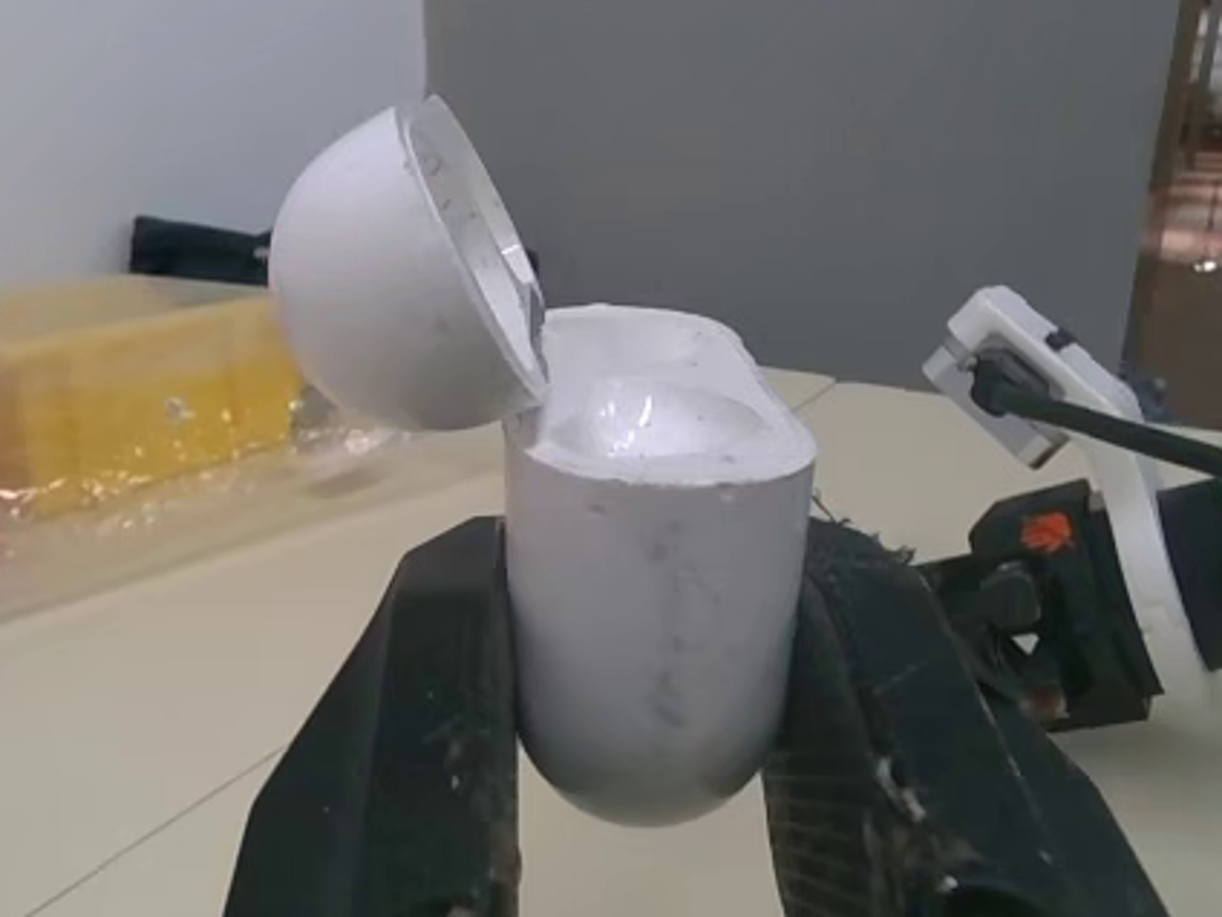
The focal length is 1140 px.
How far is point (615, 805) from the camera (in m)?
0.077
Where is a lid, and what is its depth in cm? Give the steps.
Pixel: (399, 266)
Edge pixels: (343, 135), (459, 427)
Size in pixels = √((459 - 343)² + (427 - 135)²) = 314 px
True size ≈ 2.0 cm
Depth = focal length · true size / size in pixels = 1140 · 2.0 / 314 = 7.3 cm
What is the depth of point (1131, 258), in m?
0.793
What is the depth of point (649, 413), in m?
0.074
